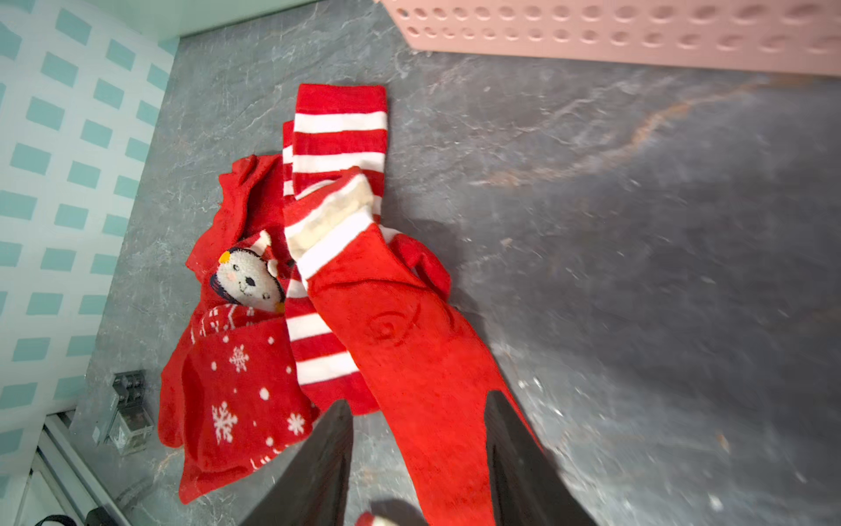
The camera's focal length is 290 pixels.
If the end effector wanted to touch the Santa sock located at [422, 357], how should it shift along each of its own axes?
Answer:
right by 0.004 m, down by 0.054 m, forward by 0.082 m
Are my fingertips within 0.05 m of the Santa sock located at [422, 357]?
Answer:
nope
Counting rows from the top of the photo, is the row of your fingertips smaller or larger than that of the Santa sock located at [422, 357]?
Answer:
larger
